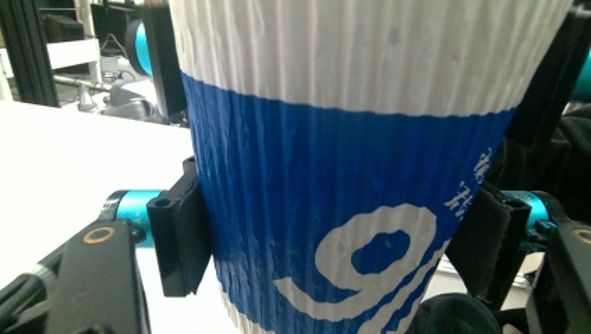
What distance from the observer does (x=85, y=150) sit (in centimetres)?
39.7

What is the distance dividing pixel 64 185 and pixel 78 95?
1959 millimetres

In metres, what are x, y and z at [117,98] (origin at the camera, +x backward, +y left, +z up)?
(-1.748, 1.035, 0.401)

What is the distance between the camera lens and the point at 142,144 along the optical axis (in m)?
0.44

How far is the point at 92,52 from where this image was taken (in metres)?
2.16

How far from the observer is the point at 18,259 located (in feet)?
0.78

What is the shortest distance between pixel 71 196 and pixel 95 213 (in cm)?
4.1

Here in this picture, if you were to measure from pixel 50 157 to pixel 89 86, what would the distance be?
88.30 inches

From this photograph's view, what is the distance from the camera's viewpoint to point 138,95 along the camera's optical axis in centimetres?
170.7

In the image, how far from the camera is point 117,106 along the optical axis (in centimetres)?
172.3

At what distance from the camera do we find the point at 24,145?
38.4 cm

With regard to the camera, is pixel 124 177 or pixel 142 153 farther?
pixel 142 153

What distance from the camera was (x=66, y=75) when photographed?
2242mm

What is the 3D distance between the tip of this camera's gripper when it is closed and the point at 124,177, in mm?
324

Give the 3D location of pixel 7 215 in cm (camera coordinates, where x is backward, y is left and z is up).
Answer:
(-27.7, 26.5, -4.4)

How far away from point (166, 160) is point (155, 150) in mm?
36

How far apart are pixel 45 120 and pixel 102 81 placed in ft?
7.45

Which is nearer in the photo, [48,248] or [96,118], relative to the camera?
[48,248]

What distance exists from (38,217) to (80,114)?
0.28m

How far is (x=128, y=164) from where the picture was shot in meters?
0.38

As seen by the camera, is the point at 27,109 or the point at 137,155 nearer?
the point at 137,155

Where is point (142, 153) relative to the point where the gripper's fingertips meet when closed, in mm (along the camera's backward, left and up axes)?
(-299, 219, 26)

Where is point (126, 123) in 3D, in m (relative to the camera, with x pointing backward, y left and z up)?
(-0.495, 0.279, 0.072)

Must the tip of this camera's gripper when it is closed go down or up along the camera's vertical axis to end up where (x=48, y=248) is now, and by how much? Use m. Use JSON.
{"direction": "down", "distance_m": 0.061}

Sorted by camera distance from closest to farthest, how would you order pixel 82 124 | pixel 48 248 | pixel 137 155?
1. pixel 48 248
2. pixel 137 155
3. pixel 82 124

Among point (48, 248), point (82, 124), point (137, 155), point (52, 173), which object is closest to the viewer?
point (48, 248)
